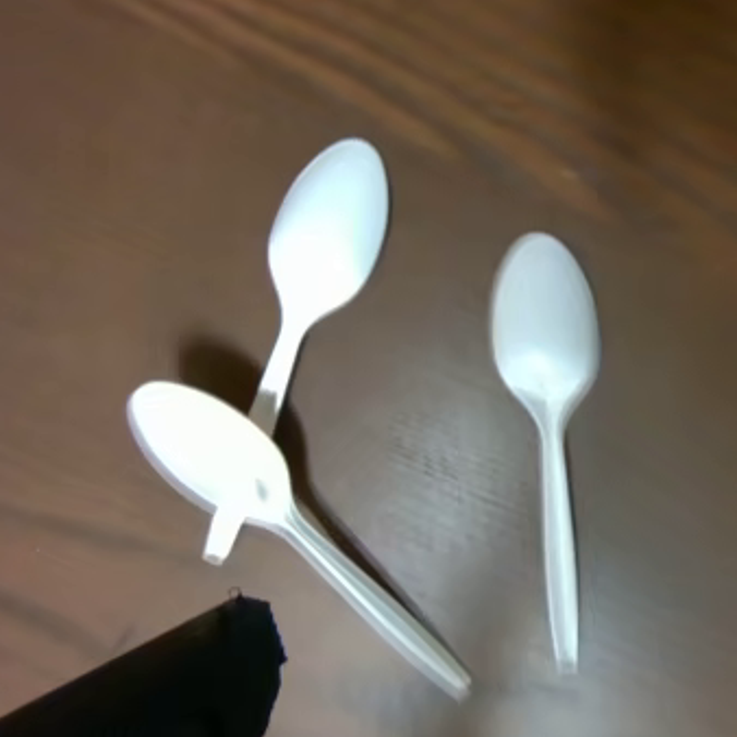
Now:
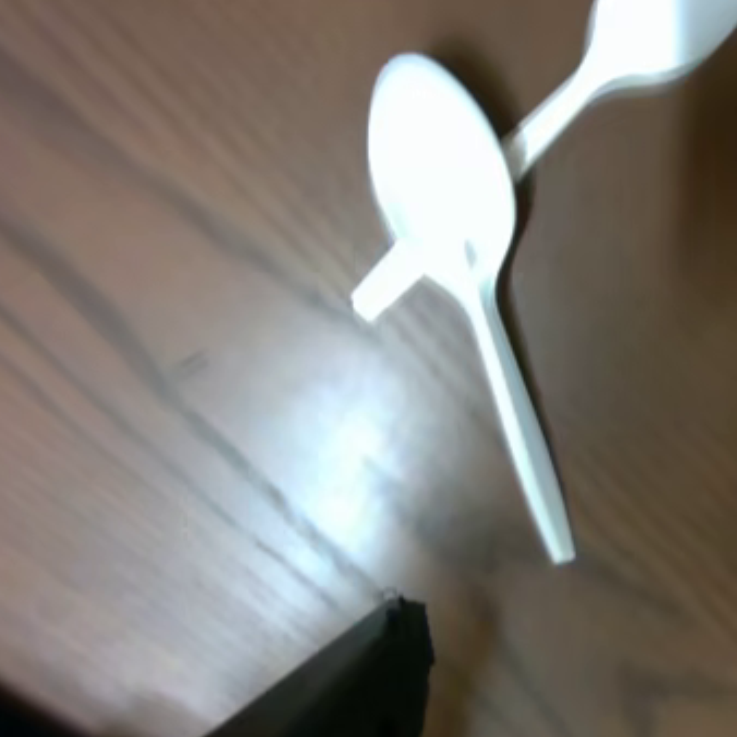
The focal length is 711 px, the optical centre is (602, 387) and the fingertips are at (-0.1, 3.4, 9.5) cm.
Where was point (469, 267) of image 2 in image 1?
[264, 500]
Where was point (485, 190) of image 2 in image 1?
[246, 446]
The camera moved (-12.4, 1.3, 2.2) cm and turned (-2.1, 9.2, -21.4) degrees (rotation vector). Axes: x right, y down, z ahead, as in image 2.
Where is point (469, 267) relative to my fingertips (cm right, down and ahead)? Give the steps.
Match in image 1: (264, 500)
Lens distortion: small
Without the rotation = (264, 500) rotated by (2.1, -9.2, 21.4) degrees = (99, 318)
Parallax in x = 99 - 469 = -370 px
Pixels from centre = 99 - 602 = -503 px
Depth = (focal length · move right - pixels from centre · move ahead) / parallax = (711 · (-12.4) - (-503) · 2.2) / (-370) = (-8816.4 - (-1106.6)) / (-370) = -7709.8 / (-370) = 20.8 cm
Right of the camera = (x - centre x) · depth / focal length = (469 - 602) · 20.8 / 711 = -3.9 cm
Down from the camera = (y - centre y) · depth / focal length = (267 - 387) · 20.8 / 711 = -3.5 cm
From the fingertips = (right, down, depth) - fingertips = (-3.9, -3.5, 20.8) - (-0.1, 3.4, 9.5) = (-3.8, -6.9, 11.3) cm
Between the fingers? no
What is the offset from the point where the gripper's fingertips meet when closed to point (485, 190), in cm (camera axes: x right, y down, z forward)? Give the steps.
Match in image 1: (246, 446)
Lens distortion: small
Without the rotation = (246, 446) rotated by (2.1, -9.2, 21.4) degrees = (100, 255)
Parallax in x = 100 - 485 = -385 px
Pixels from centre = 100 - 602 = -502 px
Depth = (focal length · move right - pixels from centre · move ahead) / parallax = (711 · (-12.4) - (-502) · 2.2) / (-385) = (-8816.4 - (-1104.4)) / (-385) = -7712 / (-385) = 20.0 cm
Right of the camera = (x - centre x) · depth / focal length = (485 - 602) · 20.0 / 711 = -3.3 cm
Down from the camera = (y - centre y) · depth / focal length = (190 - 387) · 20.0 / 711 = -5.5 cm
From the fingertips = (right, down, depth) - fingertips = (-3.3, -5.5, 20.0) - (-0.1, 3.4, 9.5) = (-3.2, -8.9, 10.5) cm
Between the fingers? no
